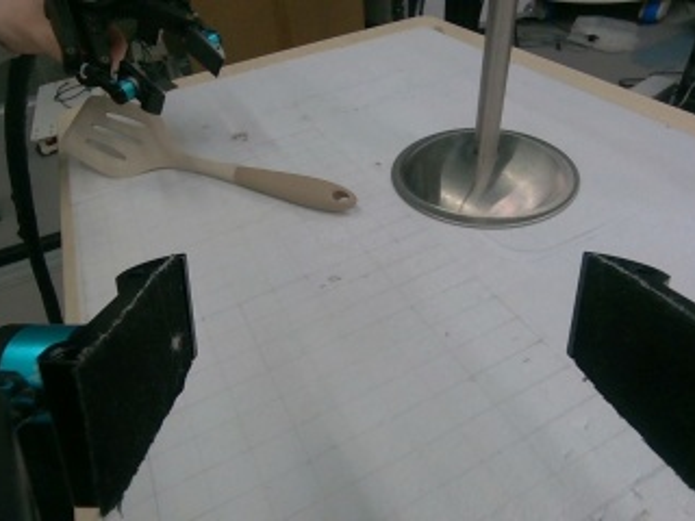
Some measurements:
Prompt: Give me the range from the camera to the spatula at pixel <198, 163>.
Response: 43.1 centimeters.

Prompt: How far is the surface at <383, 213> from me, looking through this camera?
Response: 36.2 centimeters.

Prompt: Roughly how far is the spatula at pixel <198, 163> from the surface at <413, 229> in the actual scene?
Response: 21.5 centimeters.

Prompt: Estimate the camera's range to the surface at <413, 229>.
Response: 34.5 centimeters.

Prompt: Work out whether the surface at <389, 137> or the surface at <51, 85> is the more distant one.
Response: The surface at <51, 85>.

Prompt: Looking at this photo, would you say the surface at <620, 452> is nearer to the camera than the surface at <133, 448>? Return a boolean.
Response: False

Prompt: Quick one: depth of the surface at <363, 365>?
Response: 26.0 centimeters.

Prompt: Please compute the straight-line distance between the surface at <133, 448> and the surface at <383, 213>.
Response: 30.4 centimeters.

